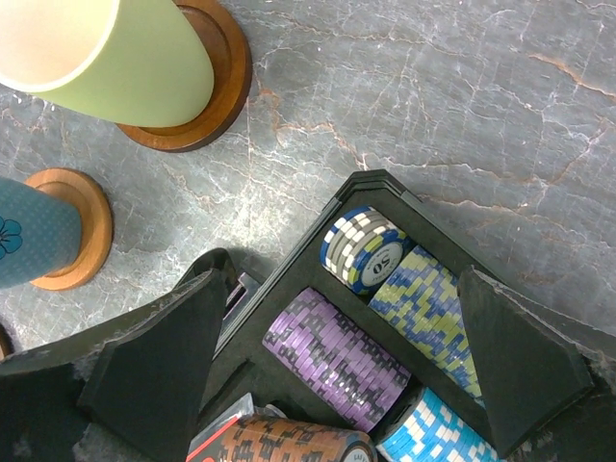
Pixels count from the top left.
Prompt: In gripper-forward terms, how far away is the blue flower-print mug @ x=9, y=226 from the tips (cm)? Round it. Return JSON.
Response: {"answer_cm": 7}

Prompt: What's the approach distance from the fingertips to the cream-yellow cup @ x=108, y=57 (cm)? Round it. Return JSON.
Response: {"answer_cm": 9}

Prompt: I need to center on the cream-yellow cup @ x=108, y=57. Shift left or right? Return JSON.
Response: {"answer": "left"}

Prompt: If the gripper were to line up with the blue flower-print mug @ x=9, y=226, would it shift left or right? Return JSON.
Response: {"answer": "left"}

